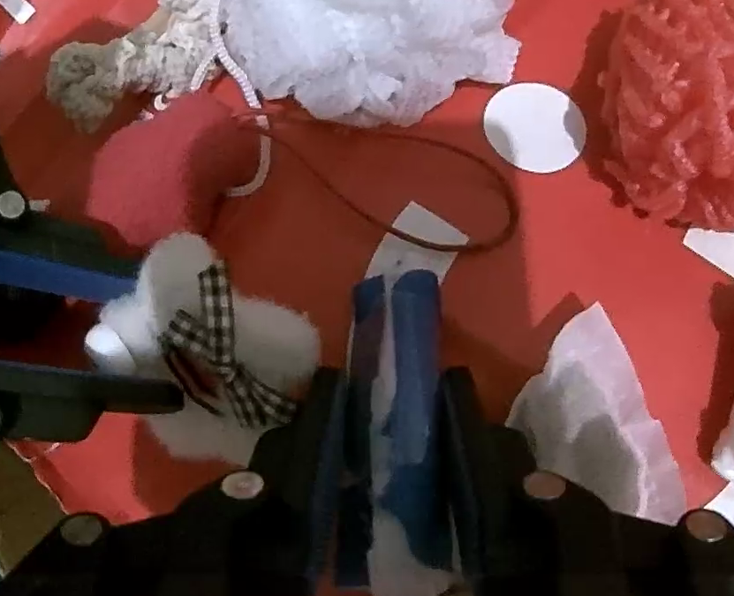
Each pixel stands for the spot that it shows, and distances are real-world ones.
As the crow flies, pixel (517, 358) to pixel (723, 56) is 0.09 meters.
Between pixel (517, 358) and pixel (277, 168), the more distant from the lens is pixel (277, 168).
Looking through the camera, pixel (358, 4) is about 0.11 meters away.
When pixel (723, 56) and pixel (80, 496) are compared by camera distance, the farther is pixel (80, 496).
The photo places pixel (641, 8) at a depth of 0.12 meters.
The photo places pixel (377, 134) at a depth of 0.16 meters.
Between pixel (641, 8) and pixel (377, 134), the distance is 0.09 meters.
